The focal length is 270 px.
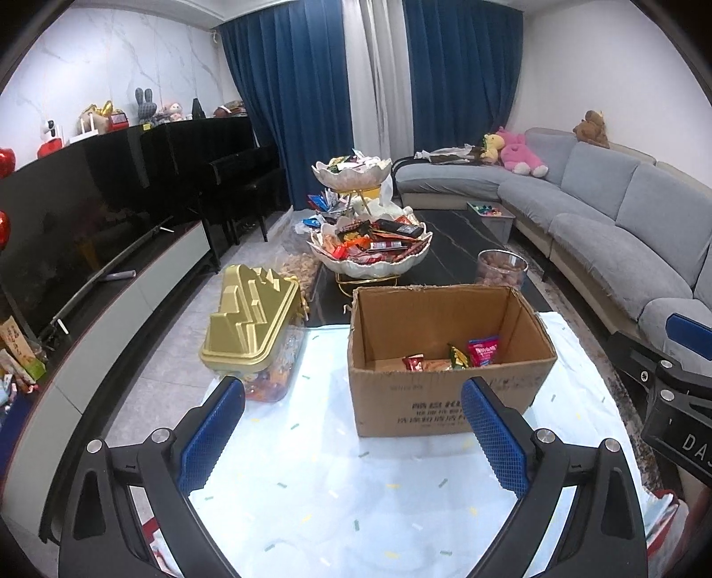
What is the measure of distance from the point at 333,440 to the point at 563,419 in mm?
356

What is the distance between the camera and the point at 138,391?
910 mm

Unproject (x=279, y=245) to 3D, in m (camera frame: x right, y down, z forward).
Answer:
(-0.162, -0.126, 0.584)

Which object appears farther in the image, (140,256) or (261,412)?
(140,256)

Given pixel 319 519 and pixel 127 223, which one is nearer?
pixel 319 519

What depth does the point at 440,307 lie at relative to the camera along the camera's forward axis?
0.38 m

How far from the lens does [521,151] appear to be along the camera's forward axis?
68.86 inches

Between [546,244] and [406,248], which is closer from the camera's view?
[406,248]

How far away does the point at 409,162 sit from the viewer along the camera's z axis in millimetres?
1986

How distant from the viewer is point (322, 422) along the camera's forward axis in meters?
0.37

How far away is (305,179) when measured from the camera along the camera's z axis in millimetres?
2474

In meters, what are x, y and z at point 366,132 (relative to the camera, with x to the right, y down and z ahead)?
(0.129, -1.569, 2.185)

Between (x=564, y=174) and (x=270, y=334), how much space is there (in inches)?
89.27

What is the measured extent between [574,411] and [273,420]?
0.48 m

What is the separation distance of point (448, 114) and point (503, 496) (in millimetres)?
2796

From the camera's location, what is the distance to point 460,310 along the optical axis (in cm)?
37.6

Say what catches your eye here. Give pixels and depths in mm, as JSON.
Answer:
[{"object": "open cardboard box", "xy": [450, 402], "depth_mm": 276}, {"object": "two-tier shell-shaped dish", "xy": [371, 247], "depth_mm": 562}]

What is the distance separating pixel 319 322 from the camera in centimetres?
56.2
